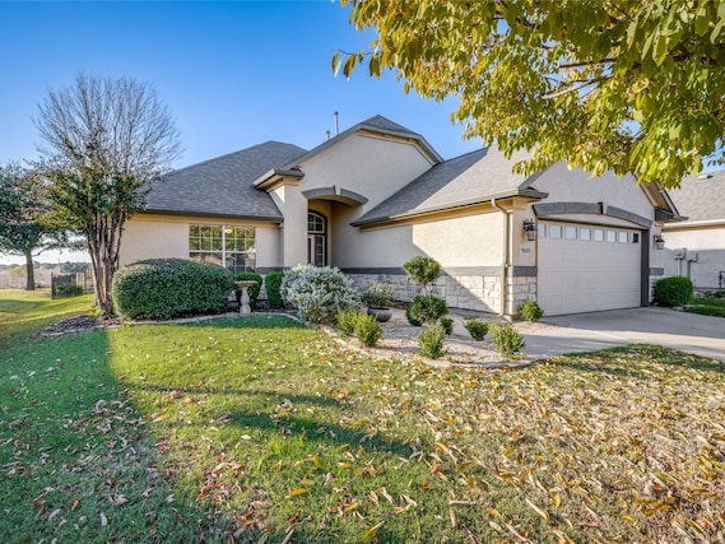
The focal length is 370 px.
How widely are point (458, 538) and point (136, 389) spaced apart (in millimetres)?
4240

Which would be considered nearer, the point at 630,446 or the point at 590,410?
the point at 630,446

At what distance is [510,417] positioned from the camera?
3.83 meters

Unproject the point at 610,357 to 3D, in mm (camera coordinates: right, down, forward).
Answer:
(4134, 1419, 6153)

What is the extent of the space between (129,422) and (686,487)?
196 inches

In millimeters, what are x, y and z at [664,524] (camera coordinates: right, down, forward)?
(1959, 1636, 2398)

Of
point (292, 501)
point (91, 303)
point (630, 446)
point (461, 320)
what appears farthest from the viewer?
point (91, 303)

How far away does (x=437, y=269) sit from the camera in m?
9.36

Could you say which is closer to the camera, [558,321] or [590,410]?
[590,410]

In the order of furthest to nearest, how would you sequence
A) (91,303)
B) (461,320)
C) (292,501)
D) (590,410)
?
(91,303)
(461,320)
(590,410)
(292,501)

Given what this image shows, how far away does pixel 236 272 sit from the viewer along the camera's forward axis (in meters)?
13.3

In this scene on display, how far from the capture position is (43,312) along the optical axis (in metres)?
12.8

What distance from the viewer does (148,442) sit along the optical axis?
3.48 m

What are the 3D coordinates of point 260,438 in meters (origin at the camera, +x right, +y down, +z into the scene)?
(-0.93, 1.53, 3.40)

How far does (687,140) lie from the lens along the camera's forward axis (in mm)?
2904

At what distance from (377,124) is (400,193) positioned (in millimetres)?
3019

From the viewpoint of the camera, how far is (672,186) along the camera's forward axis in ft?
13.9

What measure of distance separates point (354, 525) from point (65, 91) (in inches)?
545

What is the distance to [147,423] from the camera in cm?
385

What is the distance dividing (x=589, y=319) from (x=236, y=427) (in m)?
10.0

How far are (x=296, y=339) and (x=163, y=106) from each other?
9903 millimetres

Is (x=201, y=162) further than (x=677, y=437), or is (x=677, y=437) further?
(x=201, y=162)

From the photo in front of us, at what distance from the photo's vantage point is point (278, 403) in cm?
415
